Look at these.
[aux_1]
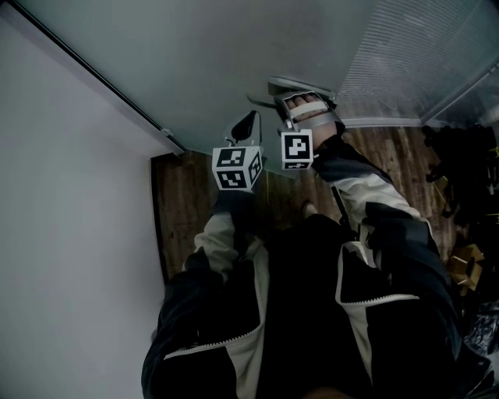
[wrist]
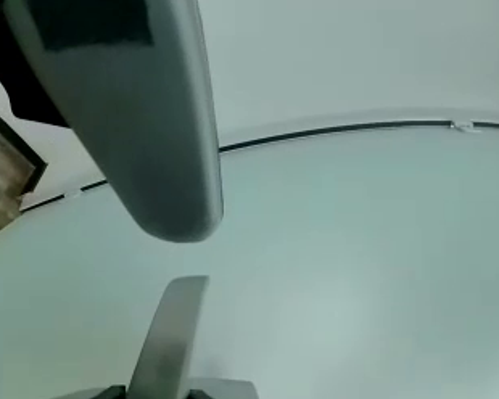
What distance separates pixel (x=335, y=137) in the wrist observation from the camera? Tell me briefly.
About 0.74 m from the camera.
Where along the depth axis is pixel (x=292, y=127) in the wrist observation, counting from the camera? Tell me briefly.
Pixel (x=292, y=127) in the wrist observation sits about 0.75 m away.
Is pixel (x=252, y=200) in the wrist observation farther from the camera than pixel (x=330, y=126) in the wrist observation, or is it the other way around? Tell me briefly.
That's pixel (x=330, y=126) in the wrist observation.
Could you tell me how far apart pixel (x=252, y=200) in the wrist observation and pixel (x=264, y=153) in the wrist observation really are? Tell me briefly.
About 0.18 m apart.
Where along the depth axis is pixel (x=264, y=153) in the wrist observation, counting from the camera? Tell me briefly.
Roughly 0.73 m from the viewpoint.
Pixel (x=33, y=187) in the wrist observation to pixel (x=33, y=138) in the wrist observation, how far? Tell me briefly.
0.23 m
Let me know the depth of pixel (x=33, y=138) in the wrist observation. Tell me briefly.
I'd estimate 0.84 m.
